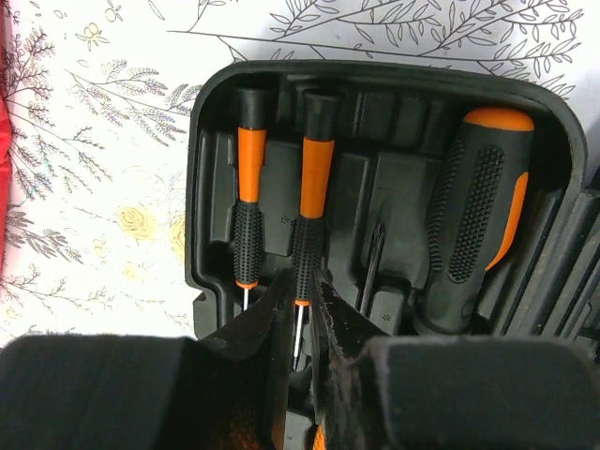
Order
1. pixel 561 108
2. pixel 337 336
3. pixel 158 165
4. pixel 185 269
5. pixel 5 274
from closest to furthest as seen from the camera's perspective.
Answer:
pixel 337 336 → pixel 561 108 → pixel 185 269 → pixel 158 165 → pixel 5 274

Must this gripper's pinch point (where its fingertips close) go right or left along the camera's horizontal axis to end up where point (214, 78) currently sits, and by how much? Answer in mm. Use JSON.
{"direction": "left", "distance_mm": 32}

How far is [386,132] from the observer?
0.495 ft

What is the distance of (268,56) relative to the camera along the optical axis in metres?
0.160

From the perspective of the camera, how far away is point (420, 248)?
15.9 centimetres

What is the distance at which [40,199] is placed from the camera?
0.233 metres

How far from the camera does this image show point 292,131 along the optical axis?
0.503 ft

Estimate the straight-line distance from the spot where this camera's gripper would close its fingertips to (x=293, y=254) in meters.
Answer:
0.019

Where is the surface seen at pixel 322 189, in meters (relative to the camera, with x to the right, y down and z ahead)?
(0.007, -0.016, 0.146)

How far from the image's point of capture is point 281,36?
0.508ft

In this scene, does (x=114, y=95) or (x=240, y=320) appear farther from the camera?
(x=114, y=95)

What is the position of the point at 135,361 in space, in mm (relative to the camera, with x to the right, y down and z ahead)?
(-15, 12, 32)

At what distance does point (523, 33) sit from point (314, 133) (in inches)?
3.31

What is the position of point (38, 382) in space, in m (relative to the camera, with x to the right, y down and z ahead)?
(-0.023, 0.013, 0.031)

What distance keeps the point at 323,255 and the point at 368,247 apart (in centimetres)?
2.0

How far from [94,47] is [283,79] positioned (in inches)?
4.42

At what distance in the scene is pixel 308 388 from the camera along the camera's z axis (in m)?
0.213

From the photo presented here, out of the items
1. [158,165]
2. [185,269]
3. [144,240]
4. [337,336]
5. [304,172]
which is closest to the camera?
[337,336]

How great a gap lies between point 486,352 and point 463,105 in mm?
122

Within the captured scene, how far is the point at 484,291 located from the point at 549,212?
0.040 m

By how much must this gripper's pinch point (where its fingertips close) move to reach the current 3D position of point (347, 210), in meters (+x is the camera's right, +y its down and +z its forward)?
(0.019, -0.026, 0.002)

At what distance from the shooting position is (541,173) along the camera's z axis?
0.125m

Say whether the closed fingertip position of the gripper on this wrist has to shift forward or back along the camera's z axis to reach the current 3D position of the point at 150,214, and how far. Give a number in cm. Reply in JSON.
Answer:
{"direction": "forward", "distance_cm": 6.4}

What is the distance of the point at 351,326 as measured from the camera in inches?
3.33

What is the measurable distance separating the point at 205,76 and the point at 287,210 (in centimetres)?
7.6

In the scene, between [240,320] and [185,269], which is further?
[185,269]
